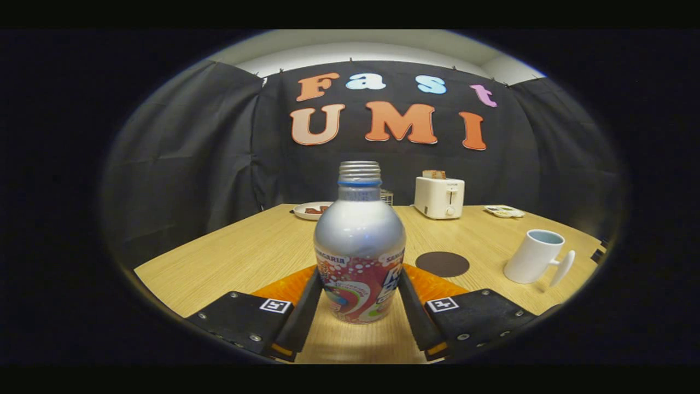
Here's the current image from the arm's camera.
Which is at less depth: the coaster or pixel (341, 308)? Comparing the coaster and pixel (341, 308), the smaller distance from the camera belongs to pixel (341, 308).
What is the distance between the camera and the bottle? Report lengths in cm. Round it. The picture puts the bottle at a depth of 10 cm.
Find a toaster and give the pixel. (439, 197)
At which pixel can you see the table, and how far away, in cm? (235, 257), 25 cm
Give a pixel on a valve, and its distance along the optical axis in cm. No valve in view, so I can't say.
